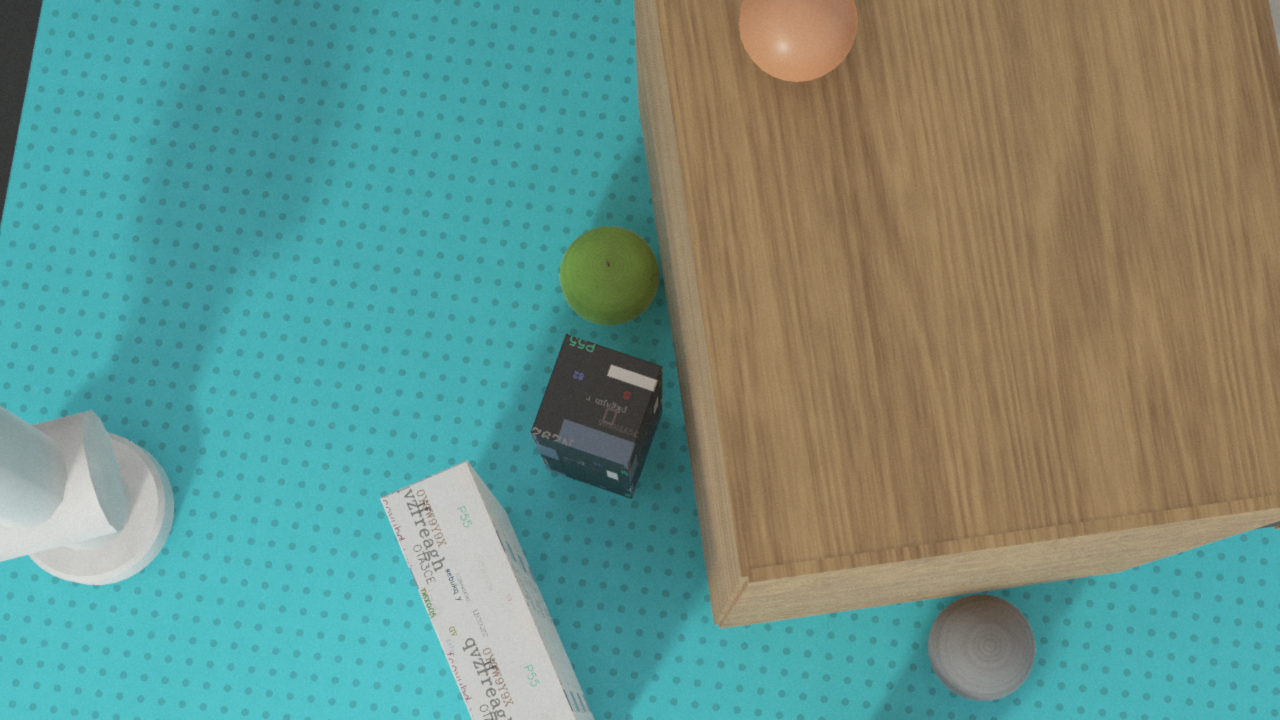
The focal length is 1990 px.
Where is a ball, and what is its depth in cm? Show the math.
Pixel: (798, 35)
Edge pixels: (742, 41), (853, 41)
Apparent span = 853 - 742 = 111 px
Real span: about 5.2 cm
Depth = focal length * real span / apparent span = 1990 * 5.2 / 111 = 93.2 cm
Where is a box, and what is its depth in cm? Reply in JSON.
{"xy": [599, 416], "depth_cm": 125.5}
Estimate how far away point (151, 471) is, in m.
1.41
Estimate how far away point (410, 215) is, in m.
1.48
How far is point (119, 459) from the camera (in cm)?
141.4
